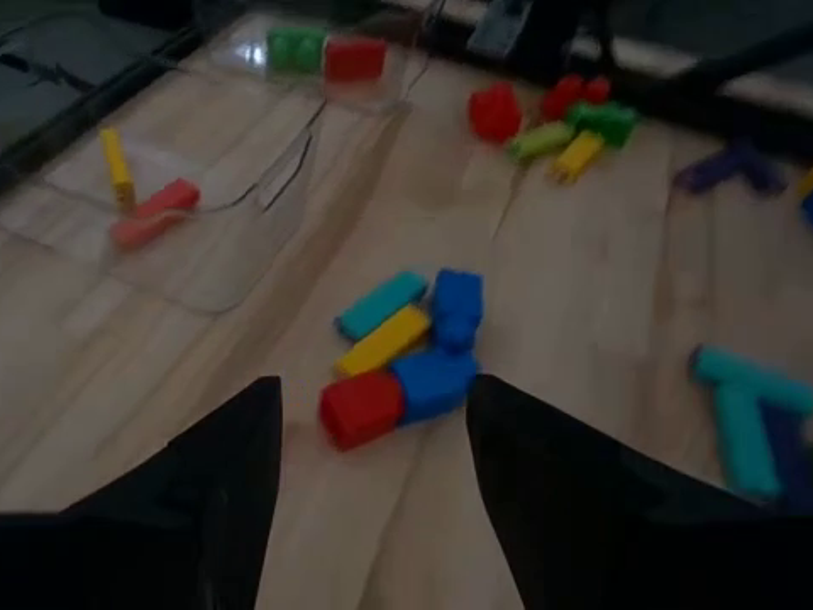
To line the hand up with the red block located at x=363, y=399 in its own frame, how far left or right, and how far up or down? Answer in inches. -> 0.3 inches to the right; 4.2 inches down
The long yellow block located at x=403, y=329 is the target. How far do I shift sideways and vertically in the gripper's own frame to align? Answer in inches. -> 1.5 inches to the right; 3.5 inches down
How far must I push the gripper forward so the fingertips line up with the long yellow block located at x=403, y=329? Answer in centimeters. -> 25.8 centimeters
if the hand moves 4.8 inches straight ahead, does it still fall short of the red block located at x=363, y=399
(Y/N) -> Y
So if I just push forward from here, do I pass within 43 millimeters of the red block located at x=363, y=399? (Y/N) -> N
